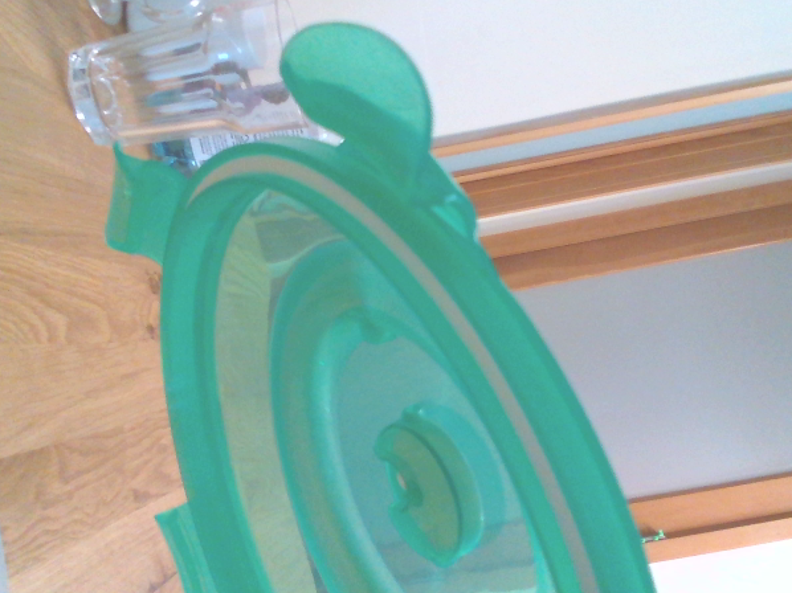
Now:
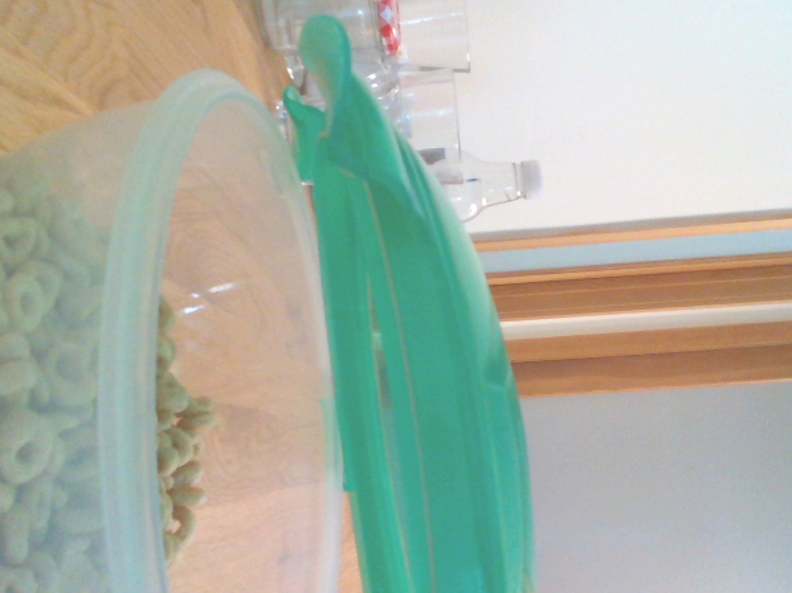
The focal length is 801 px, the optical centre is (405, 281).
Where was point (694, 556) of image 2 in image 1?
[656, 432]
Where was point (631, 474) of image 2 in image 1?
[589, 360]
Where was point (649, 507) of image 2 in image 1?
[609, 390]
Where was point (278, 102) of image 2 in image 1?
[73, 53]
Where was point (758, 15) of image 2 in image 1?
out of view
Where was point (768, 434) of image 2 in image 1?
[722, 306]
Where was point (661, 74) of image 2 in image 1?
out of view
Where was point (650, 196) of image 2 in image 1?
[573, 86]
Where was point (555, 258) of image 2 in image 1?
[494, 153]
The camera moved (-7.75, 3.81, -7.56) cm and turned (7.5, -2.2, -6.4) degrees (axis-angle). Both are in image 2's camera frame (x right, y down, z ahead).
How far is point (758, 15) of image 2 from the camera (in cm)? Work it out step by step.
In image 1: out of view, so can't triangulate
Depth ≈ 102.6 cm
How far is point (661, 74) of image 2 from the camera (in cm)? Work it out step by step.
In image 1: out of view, so can't triangulate
Depth ≈ 111.5 cm
